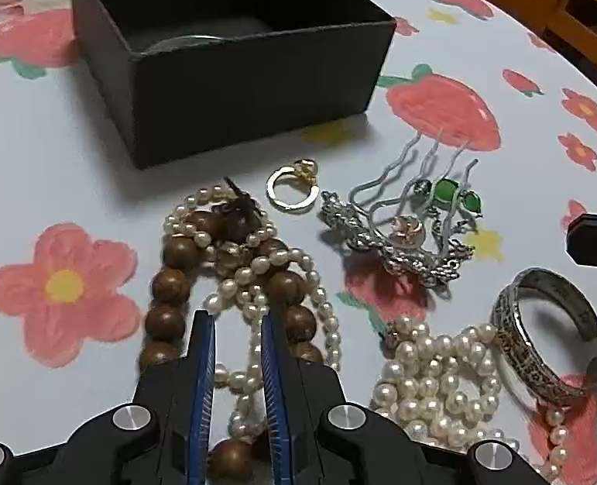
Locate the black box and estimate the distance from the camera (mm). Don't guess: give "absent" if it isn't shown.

[231, 43], 165 mm

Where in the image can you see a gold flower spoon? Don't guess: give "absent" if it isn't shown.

absent

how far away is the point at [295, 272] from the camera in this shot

~168 mm

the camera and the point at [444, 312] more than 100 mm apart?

yep

